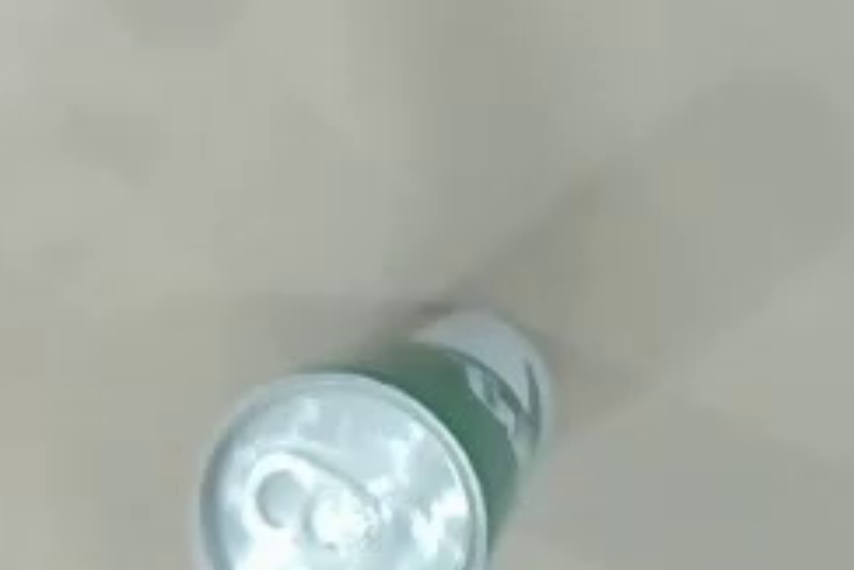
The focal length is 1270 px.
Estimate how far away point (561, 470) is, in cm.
34.0
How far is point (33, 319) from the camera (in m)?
0.339
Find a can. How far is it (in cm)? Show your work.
Position in the image: (362, 484)
Edges: (231, 413), (499, 534)
Span in the image = sqrt((499 - 231)**2 + (534 - 413)**2) = 294 px
True span ~ 5.0 cm
Distance from the camera = focal length * true span / span in the image = 1270 * 5.0 / 294 = 21.6 cm
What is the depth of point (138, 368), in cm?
34.0
